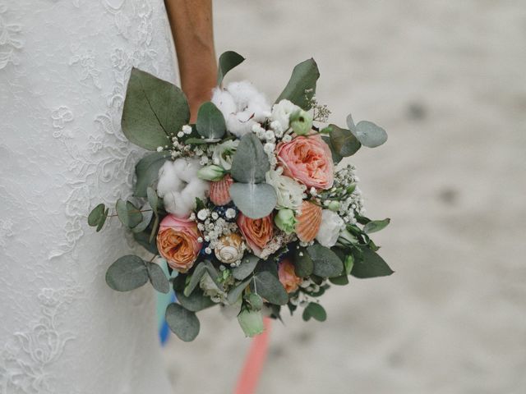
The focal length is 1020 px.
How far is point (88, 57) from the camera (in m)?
1.059
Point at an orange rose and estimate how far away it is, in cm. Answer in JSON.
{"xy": [178, 242], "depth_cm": 106.6}
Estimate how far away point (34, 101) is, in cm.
103.6
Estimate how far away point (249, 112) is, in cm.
105.4
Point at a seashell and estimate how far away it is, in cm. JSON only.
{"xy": [308, 222], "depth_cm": 105.8}
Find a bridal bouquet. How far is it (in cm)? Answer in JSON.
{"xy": [243, 199], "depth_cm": 101.2}
